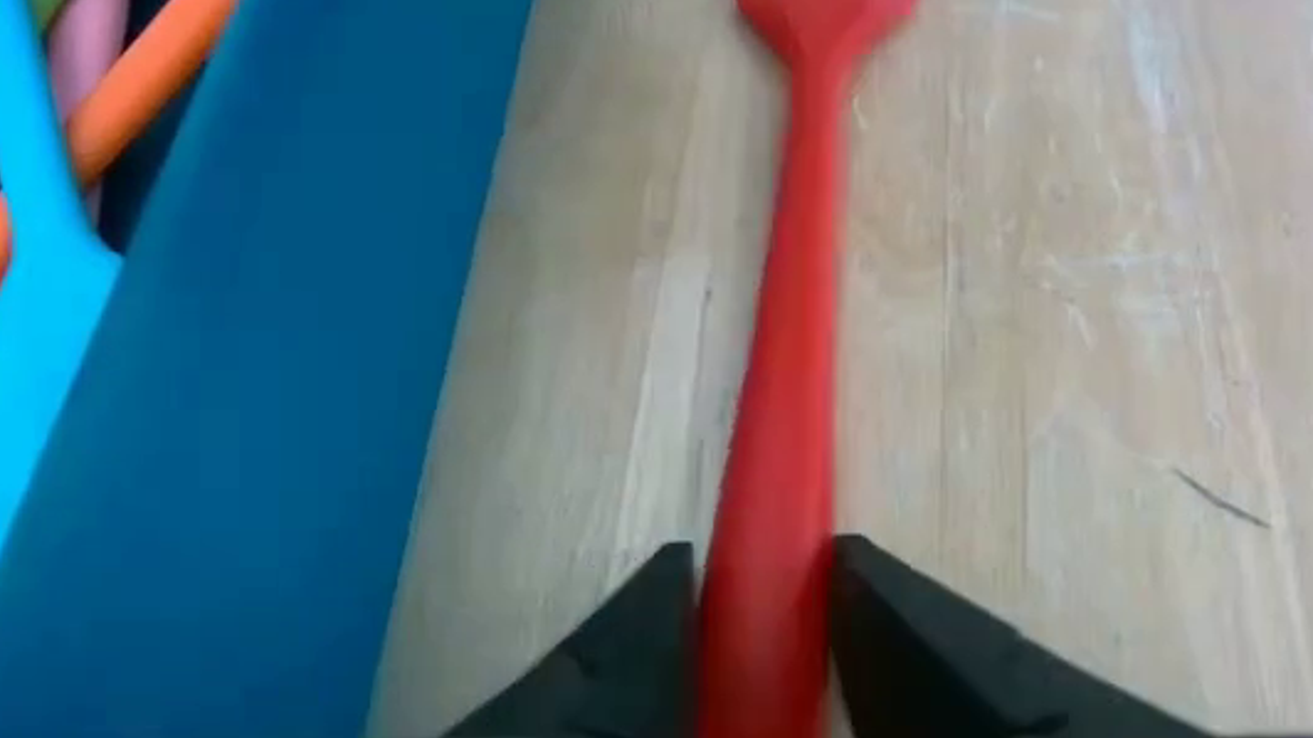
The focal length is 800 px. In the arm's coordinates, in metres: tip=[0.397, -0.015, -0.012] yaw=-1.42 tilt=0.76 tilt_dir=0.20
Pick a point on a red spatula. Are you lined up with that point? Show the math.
Red spatula: pixel (778, 346)
Spot straight below the gripper: (754, 567)
Error right in the image ≈ 0.004 m
Error up in the image ≈ 0.027 m
Image right, in the arm's axes = (cos(yaw), sin(yaw)) = (cos(-1.42), sin(-1.42)) = (0.150, -0.989)
Image up, in the arm's axes = (-sin(yaw), cos(yaw)) = (0.989, 0.150)
Move = error right × image right + error up × image up = 0.004 × (0.150, -0.989) + 0.027 × (0.989, 0.150) = (0.027, 0.000) m
New position = tip + move = (0.397, -0.015) + (0.027, 0.000) = (0.424, -0.015) m
Length of the move = √(0.027² + 0.000²) = 0.027 m
Lined up (within 0.02 m)? 0.027 ≥ 0.02, so no
